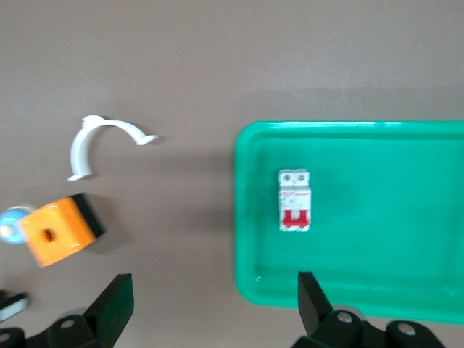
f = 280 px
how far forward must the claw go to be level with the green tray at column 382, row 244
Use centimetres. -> 21.6 centimetres.
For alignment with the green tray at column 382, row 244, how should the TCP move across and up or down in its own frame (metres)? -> 0.220 metres to the right, 0.063 metres down.
